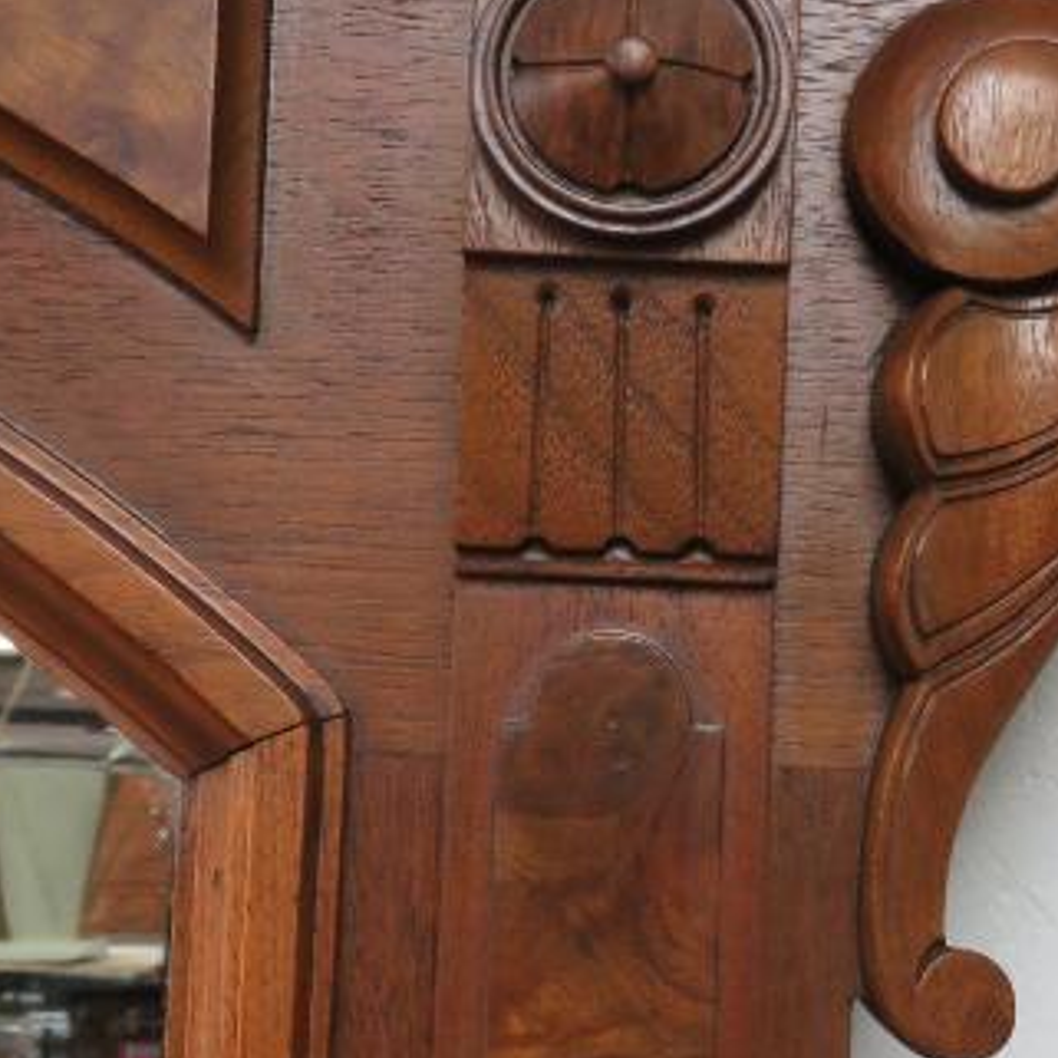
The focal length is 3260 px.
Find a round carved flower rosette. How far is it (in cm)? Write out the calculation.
Location: (631, 84)
Endpoints: (472, 64), (789, 103)
Size in pixels = sqrt((789 - 472)**2 + (103 - 64)**2) = 319 px
True size ~ 7.0 cm
Depth = focal length * true size / size in pixels = 3260 * 7.0 / 319 = 71.5 cm
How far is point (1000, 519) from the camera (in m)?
0.706
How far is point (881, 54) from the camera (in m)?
0.724
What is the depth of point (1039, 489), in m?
0.706
